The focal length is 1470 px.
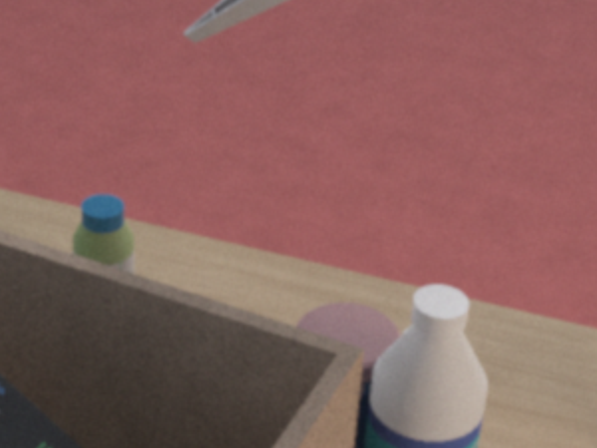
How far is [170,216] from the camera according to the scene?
2.352 m

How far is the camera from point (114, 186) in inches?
95.06

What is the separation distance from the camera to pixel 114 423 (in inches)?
30.48

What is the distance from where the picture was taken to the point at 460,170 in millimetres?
2522

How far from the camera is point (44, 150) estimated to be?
2.494 m
